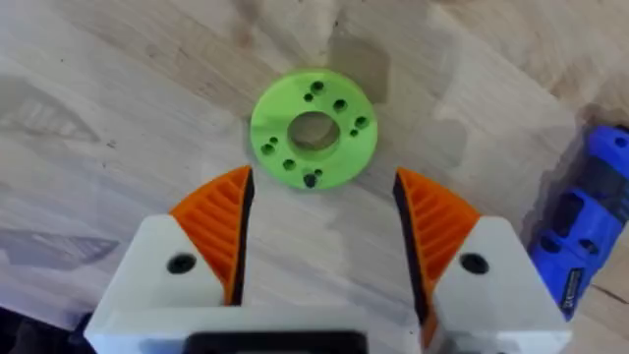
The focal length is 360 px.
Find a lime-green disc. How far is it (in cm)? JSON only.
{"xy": [315, 89], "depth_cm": 23.5}
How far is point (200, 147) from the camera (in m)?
0.266
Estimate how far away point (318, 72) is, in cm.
22.9
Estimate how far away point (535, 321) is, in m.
0.086
